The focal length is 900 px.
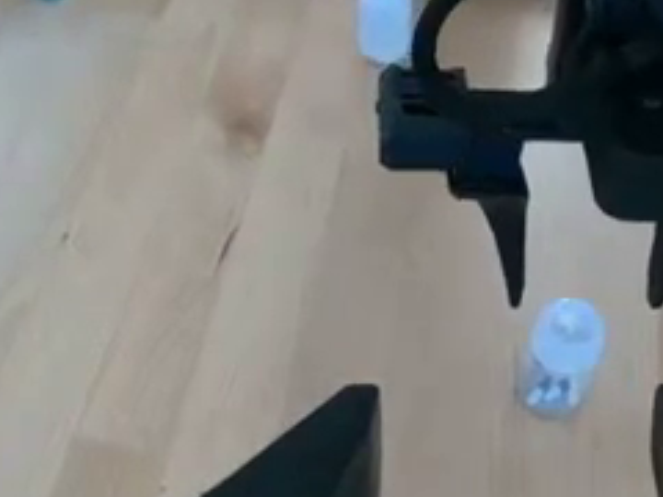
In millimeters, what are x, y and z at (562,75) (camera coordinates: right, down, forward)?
(81, -61, 309)

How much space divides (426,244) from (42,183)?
0.223 meters

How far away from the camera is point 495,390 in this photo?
447 mm

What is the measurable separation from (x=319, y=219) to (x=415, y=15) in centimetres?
19.1

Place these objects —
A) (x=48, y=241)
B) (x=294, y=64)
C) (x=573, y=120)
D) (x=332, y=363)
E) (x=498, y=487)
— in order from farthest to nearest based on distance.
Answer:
(x=294, y=64), (x=48, y=241), (x=332, y=363), (x=498, y=487), (x=573, y=120)

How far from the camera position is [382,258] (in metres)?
0.499

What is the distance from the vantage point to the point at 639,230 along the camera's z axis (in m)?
0.508

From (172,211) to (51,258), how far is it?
0.069 metres

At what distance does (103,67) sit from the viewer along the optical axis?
1.955ft

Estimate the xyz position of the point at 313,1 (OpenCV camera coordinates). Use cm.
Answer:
(-1.0, -17.2, 63.5)

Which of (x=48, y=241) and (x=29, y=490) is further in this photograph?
(x=48, y=241)

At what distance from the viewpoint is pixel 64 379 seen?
45.7 centimetres

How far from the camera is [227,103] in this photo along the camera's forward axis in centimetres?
57.4

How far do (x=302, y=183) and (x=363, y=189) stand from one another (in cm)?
3.6

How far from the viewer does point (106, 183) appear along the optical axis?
53.5 cm

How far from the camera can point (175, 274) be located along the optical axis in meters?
0.494

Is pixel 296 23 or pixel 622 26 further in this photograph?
pixel 296 23

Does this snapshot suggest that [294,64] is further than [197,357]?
Yes

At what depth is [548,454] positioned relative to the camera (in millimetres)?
425

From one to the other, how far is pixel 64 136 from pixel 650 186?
387 mm

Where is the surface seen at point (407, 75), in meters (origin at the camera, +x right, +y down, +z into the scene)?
(0.029, -0.064, 0.334)

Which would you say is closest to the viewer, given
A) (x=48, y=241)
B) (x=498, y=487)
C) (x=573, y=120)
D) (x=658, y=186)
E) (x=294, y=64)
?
(x=658, y=186)

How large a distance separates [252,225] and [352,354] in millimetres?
102
